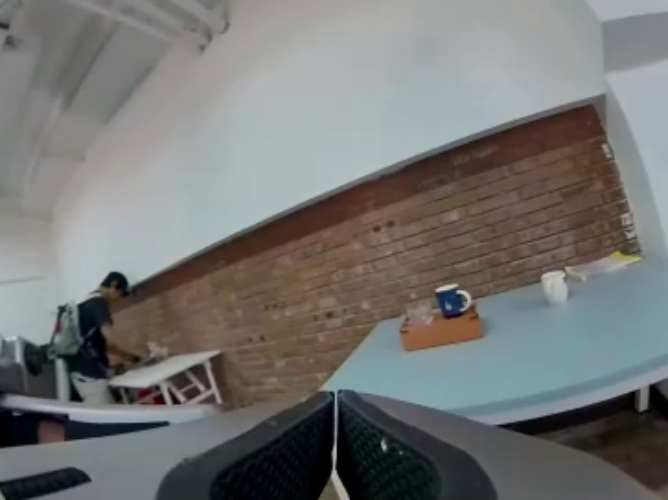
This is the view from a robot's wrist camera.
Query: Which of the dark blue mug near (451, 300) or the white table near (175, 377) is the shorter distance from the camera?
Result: the dark blue mug
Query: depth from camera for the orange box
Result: approximately 0.728 m
